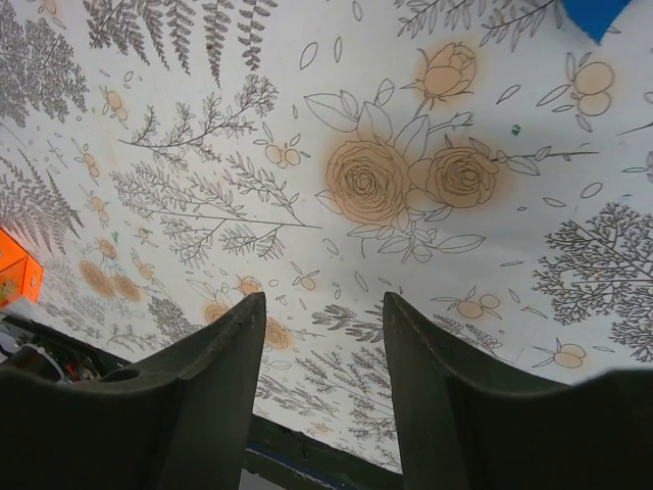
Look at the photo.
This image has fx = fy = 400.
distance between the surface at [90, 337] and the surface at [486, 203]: 45 centimetres.
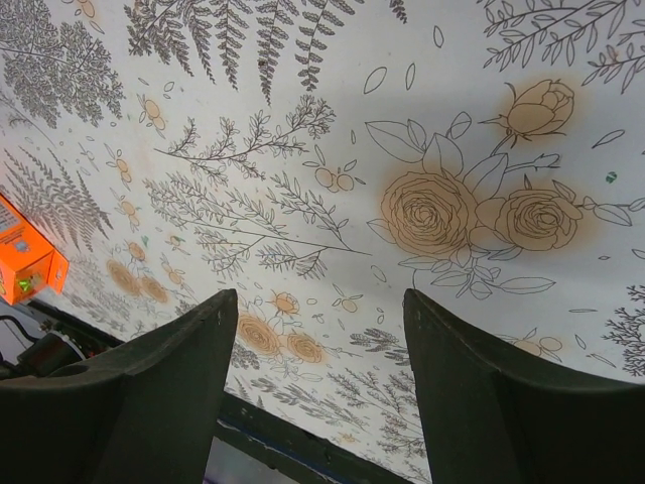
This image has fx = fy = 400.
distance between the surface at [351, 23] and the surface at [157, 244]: 21 centimetres.
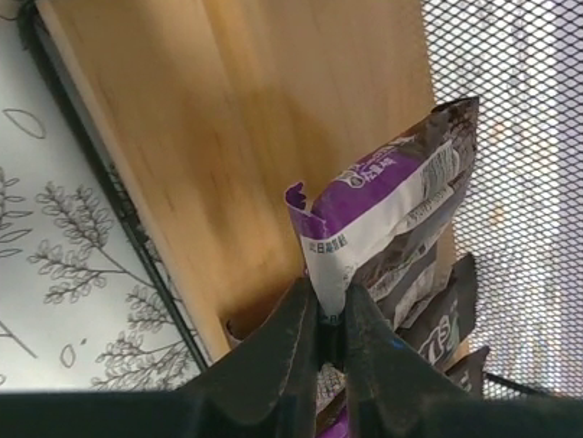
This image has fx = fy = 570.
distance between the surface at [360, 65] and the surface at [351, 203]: 10 centimetres.
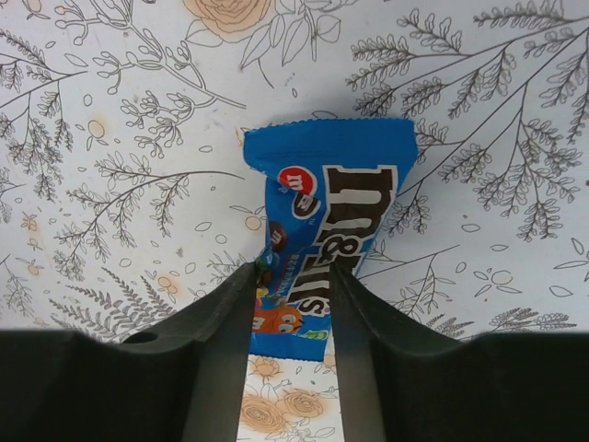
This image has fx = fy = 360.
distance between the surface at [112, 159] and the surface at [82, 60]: 5 centimetres.
